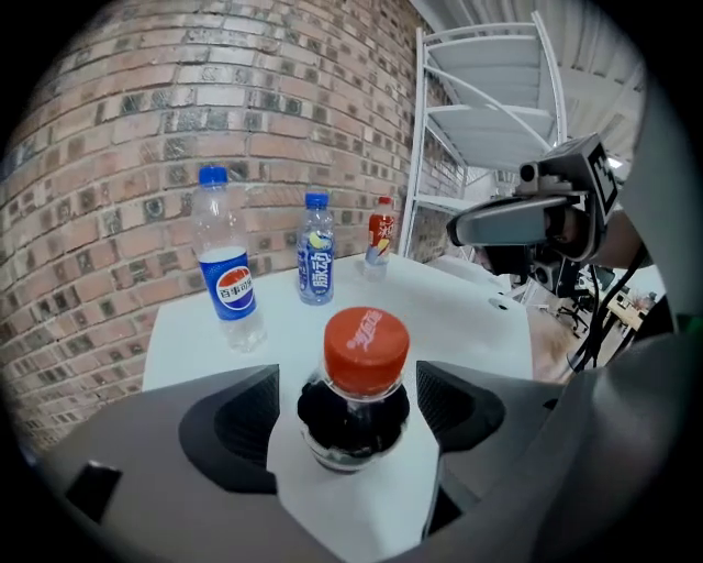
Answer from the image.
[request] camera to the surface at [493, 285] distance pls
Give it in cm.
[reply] 87.9
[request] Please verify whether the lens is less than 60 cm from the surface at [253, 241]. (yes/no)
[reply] yes
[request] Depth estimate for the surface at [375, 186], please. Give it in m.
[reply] 0.600
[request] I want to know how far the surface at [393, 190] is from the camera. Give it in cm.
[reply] 68.3
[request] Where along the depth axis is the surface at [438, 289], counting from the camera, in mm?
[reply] 439
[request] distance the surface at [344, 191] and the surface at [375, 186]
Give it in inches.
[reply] 6.3
